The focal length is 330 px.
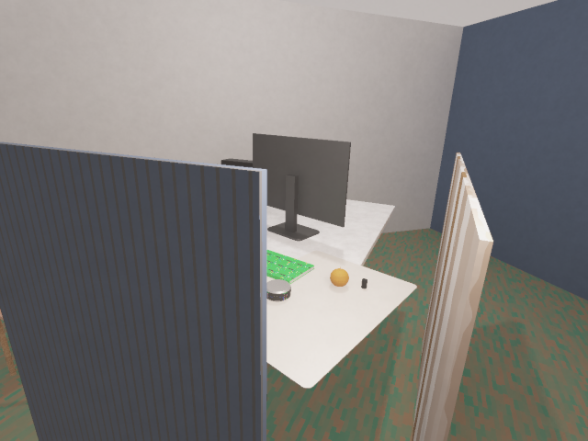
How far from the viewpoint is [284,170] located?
5.100ft

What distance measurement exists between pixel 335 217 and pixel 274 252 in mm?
308

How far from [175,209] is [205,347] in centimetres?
24.3

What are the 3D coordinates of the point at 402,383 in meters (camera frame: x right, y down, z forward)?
(0.638, 0.956, 1.919)

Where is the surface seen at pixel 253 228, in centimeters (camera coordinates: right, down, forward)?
(-5.6, 1.1, 45.0)

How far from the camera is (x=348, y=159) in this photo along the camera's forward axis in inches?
51.44

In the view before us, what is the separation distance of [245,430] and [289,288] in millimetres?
477

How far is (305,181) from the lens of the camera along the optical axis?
1482mm

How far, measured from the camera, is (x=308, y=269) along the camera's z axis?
1.188m

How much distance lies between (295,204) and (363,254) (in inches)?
15.36

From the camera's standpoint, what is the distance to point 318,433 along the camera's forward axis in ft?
5.272

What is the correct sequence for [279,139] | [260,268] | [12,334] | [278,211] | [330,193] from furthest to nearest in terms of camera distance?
[278,211] > [279,139] > [330,193] > [12,334] > [260,268]

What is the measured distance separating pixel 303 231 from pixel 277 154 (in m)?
0.386

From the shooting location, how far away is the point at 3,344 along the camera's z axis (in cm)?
182.7

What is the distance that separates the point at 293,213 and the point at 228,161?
3.185 feet

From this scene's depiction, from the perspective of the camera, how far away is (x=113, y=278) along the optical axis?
613 mm

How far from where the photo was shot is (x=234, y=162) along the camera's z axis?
2.283 m

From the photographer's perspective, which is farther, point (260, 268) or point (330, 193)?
point (330, 193)

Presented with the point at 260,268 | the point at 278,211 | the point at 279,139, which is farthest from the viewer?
the point at 278,211

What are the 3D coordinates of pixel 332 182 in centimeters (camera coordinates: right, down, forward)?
(16.1, -16.1, 138.5)

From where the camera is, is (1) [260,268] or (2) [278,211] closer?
(1) [260,268]

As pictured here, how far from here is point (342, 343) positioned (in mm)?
831
